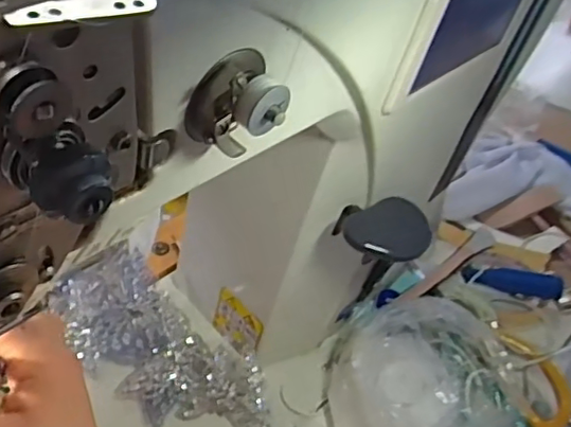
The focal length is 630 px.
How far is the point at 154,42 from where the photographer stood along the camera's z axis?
188 mm

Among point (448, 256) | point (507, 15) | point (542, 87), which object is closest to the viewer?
point (507, 15)

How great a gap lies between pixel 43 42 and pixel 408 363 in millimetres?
437

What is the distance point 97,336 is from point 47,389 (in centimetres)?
23.8

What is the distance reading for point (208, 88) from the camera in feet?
0.73

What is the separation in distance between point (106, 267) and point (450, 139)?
1.037 feet

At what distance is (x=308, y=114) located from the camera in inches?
11.80

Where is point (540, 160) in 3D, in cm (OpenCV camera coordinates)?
(29.7, -6.5, 77.0)

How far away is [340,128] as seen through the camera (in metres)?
0.36

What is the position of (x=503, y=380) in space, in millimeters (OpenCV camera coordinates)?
(169, 129, 533)

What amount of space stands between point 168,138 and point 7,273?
7.2 centimetres

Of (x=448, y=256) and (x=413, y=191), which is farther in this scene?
(x=448, y=256)

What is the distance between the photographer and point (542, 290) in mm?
661

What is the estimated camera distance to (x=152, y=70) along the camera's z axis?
195 millimetres

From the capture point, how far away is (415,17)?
0.30 meters

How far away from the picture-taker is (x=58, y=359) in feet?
1.04

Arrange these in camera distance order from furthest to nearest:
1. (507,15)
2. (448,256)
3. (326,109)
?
(448,256) > (507,15) > (326,109)

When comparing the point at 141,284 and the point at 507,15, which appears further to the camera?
the point at 141,284

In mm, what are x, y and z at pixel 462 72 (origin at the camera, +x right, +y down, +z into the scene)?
(129, -104, 471)

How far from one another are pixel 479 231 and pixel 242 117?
1.795ft

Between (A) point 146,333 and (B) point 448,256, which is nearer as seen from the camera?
(A) point 146,333

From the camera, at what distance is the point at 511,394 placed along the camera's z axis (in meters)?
0.54

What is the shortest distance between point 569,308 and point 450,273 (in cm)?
14.3
